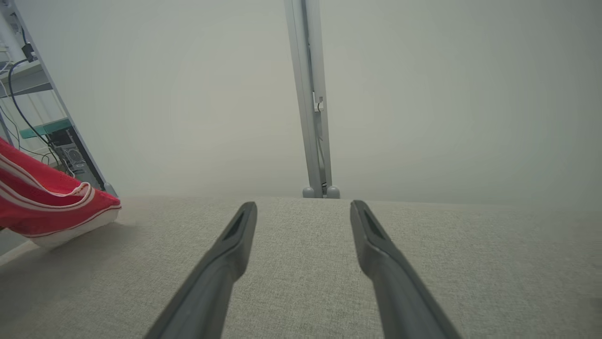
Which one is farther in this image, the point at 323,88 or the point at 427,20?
the point at 323,88

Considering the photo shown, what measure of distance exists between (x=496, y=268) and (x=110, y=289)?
1.439 ft

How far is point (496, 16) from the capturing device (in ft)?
1.358

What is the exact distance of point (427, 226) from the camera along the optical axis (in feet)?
1.036

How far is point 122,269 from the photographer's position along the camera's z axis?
30.6 centimetres

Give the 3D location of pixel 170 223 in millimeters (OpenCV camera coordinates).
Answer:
(-224, 62, 400)

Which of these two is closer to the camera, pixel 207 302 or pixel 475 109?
pixel 207 302

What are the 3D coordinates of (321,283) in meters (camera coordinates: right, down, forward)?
(0.023, 0.101, 0.244)

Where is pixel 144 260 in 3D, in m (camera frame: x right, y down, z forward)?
(-0.213, 0.099, 0.315)

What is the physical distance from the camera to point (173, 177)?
91.0 centimetres

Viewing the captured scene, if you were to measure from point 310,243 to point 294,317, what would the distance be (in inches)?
4.11

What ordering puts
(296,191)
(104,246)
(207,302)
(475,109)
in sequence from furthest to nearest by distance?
(296,191)
(475,109)
(104,246)
(207,302)

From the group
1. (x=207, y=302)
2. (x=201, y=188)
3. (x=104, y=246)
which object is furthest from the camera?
(x=201, y=188)

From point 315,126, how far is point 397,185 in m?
0.281

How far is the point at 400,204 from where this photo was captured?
38.4 cm

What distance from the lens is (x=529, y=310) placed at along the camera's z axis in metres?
0.192

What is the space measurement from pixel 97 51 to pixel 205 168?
20.07 inches

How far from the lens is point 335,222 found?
0.343 meters

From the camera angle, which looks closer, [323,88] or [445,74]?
[445,74]

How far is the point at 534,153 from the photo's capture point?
496mm

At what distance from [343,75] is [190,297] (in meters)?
0.595

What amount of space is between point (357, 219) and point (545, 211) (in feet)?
1.316

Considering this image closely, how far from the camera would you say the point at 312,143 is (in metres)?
0.666
